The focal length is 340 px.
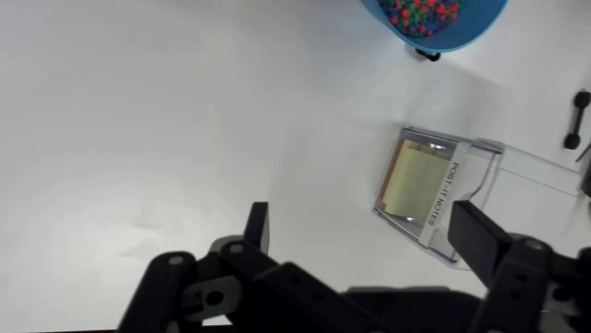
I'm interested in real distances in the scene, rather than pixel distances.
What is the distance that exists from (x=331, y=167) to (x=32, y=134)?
27.3 cm

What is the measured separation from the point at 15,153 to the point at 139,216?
0.351ft

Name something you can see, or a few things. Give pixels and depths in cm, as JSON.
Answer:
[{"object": "box", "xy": [531, 189], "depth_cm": 29.5}]

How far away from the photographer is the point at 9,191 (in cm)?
27.6

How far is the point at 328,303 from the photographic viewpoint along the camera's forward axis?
0.08 meters

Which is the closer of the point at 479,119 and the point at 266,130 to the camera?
the point at 266,130

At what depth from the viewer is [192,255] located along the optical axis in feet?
0.36

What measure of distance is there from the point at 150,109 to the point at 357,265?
300 millimetres

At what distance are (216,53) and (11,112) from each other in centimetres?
16.5

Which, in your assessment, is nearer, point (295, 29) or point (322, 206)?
point (295, 29)

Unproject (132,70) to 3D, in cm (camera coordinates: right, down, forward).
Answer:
(-13.8, -8.2, 28.3)

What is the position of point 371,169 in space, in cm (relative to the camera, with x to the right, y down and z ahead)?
(8.7, 0.1, 39.7)

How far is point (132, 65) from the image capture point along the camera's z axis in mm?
282

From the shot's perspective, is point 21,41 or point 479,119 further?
point 479,119

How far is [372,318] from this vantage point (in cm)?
7.5

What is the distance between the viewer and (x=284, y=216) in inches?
14.68

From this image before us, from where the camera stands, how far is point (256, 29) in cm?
30.9

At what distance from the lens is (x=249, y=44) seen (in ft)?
1.02
